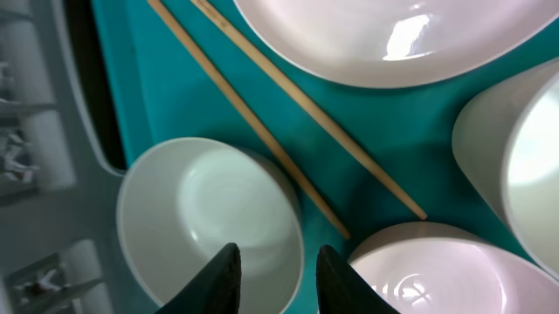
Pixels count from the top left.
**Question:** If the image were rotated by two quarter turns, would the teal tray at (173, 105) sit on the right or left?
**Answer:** right

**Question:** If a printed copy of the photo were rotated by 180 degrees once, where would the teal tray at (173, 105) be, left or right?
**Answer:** right

